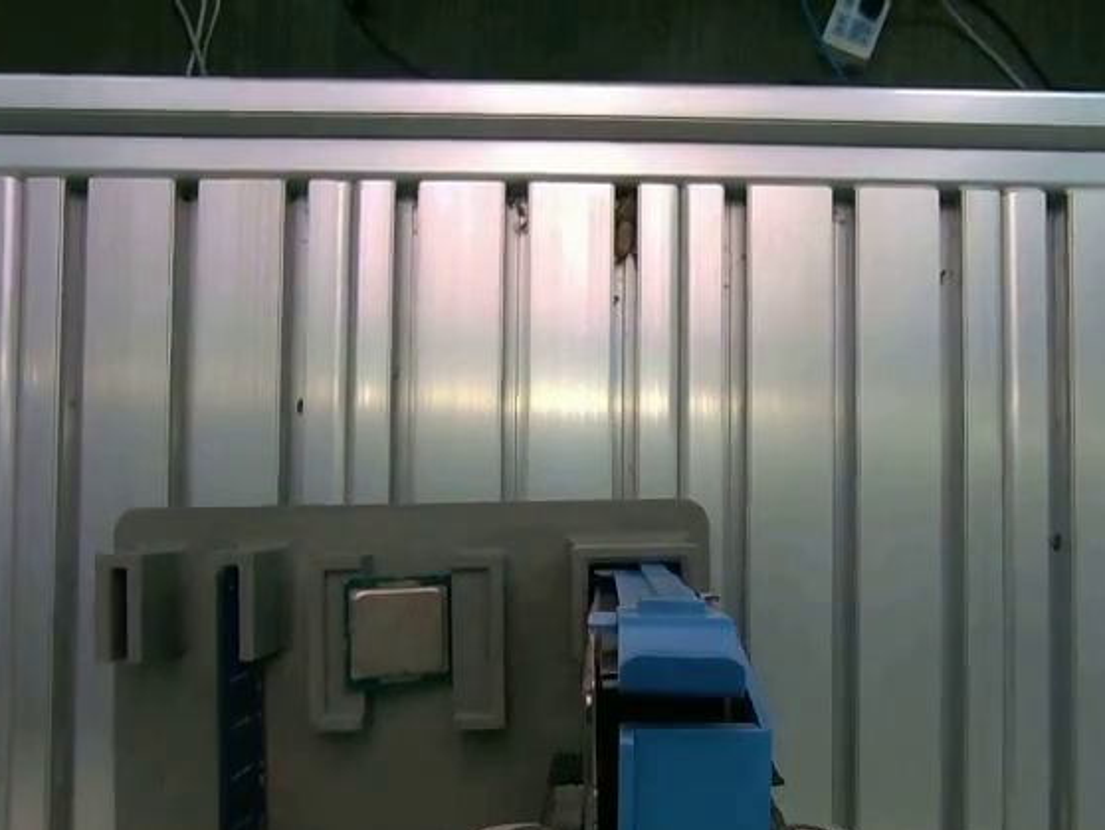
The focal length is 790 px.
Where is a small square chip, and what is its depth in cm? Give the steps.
Position in the image: (401, 630)
Edges: (348, 632), (445, 629)
Span in pixels = sqrt((445 - 348)^2 + (632 - 629)^2) = 97 px
True span: about 3.2 cm
Distance = focal length * true span / span in pixels = 790 * 3.2 / 97 = 26.1 cm
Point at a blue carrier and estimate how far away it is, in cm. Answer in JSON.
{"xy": [678, 775], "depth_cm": 11.0}
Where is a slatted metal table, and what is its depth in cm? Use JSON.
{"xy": [927, 496], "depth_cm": 28.7}
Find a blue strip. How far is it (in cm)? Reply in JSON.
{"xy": [228, 735], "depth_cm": 25.1}
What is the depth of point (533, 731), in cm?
27.1
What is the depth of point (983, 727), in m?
0.284
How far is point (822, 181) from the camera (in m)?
0.289
